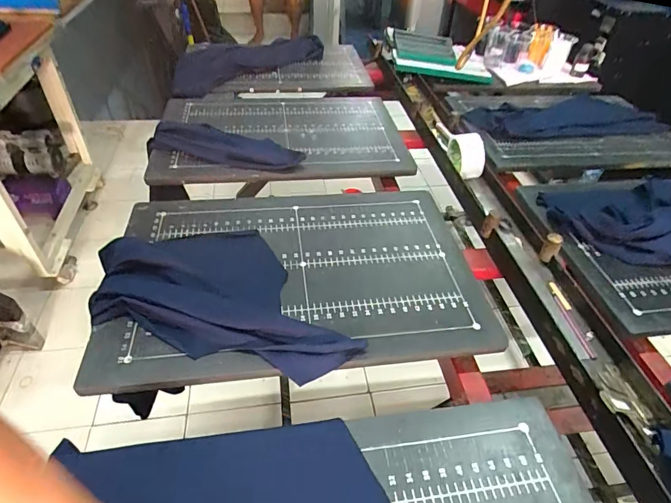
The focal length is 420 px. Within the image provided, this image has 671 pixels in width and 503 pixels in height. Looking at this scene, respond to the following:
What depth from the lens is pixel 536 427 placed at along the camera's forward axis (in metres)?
0.525

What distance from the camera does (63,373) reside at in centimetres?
165.3

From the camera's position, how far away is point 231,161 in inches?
37.25

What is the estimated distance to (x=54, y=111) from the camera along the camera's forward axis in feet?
7.530

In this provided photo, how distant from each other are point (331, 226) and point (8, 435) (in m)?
0.570

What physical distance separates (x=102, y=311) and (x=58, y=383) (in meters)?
1.323

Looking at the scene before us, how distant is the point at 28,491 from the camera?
345 millimetres

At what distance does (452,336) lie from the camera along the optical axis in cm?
61.4

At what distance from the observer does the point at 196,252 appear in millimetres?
731

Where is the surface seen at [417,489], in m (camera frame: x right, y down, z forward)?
(0.091, 0.266, 0.465)

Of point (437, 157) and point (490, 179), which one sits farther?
point (437, 157)

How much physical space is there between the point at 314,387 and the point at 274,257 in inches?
35.33

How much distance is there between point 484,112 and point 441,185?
4.484 ft

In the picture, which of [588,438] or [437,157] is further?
[588,438]

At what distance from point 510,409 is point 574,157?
2.612ft

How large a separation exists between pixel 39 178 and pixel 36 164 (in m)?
0.081

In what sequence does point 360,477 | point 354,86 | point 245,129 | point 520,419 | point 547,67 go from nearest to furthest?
point 360,477 → point 520,419 → point 245,129 → point 354,86 → point 547,67

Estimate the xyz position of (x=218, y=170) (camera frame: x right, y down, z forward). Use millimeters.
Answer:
(-261, -180, 934)

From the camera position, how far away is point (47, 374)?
64.34 inches

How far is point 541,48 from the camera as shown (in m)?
1.547

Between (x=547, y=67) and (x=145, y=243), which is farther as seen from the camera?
(x=547, y=67)

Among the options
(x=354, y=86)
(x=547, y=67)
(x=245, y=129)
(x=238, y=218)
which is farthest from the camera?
(x=547, y=67)

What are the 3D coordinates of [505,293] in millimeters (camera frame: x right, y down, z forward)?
(768, 188, 1879)
